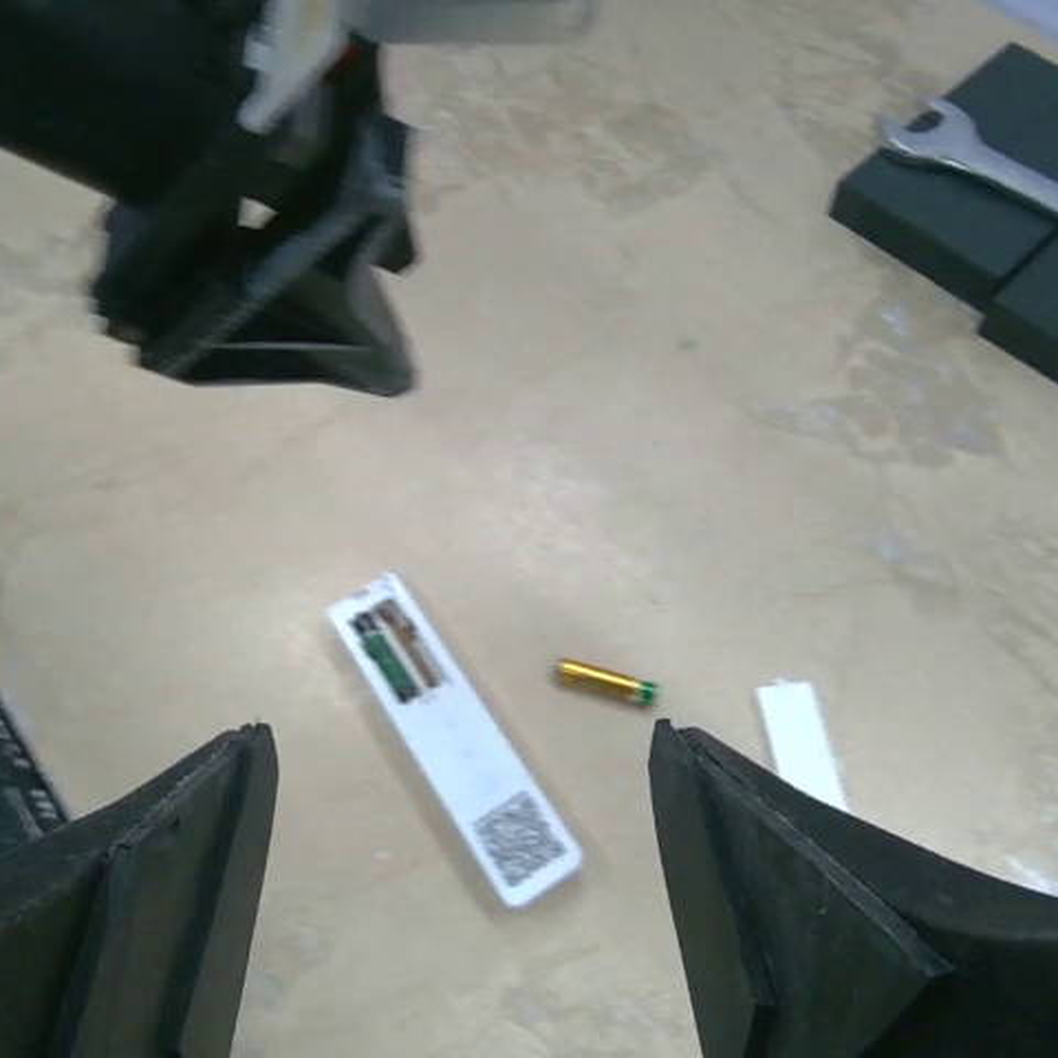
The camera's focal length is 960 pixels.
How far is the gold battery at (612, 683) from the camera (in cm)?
41.0
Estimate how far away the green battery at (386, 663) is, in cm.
42.7
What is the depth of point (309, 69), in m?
0.174
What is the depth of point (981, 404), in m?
0.464
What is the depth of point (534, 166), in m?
0.558
